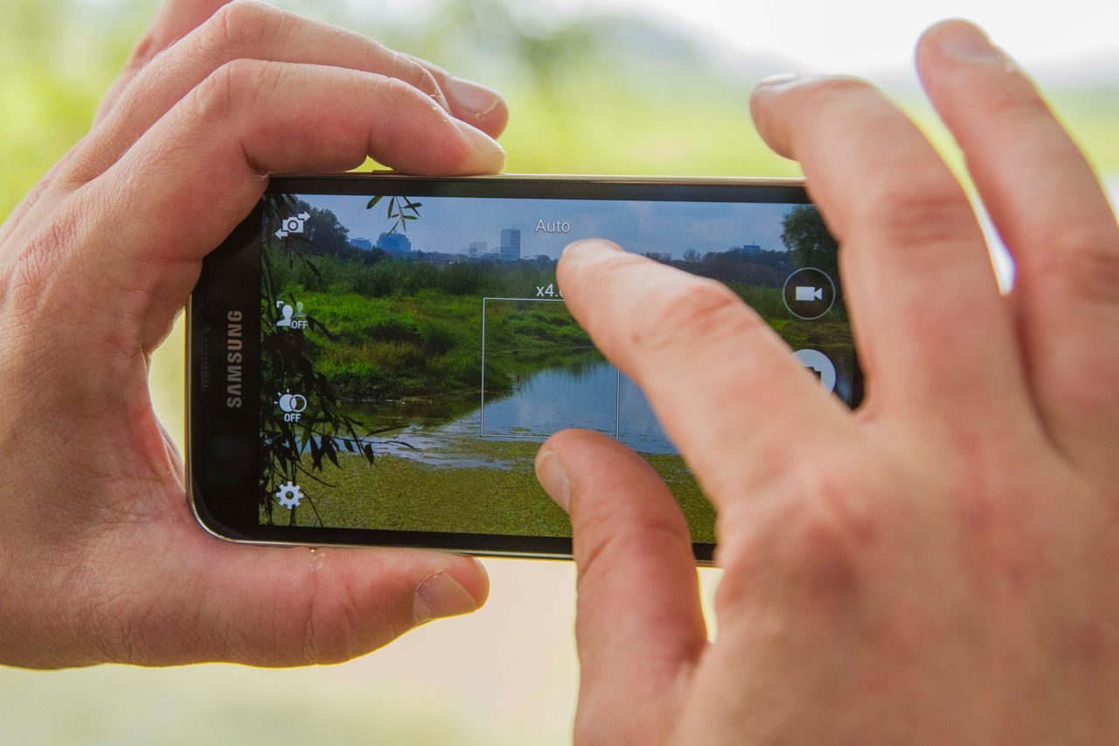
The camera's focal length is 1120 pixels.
What's the depth to the spot at pixel (965, 345) (mm)?
136 mm
How much is the distance from the samsung smartphone seen at (462, 348) to the spot at pixel (802, 261) (mm)?
65 mm
What's the distance to the samsung smartphone seen at (462, 348) from the camera position (mm)?
212 mm
From this vantage point, how far off is the spot at pixel (937, 64) (mm)?
157 mm
Give me the depth of the spot at pixel (76, 505). I need it in mm.
200 mm
How far is the spot at pixel (802, 261) from where the picture was taken (mm)?
204 mm
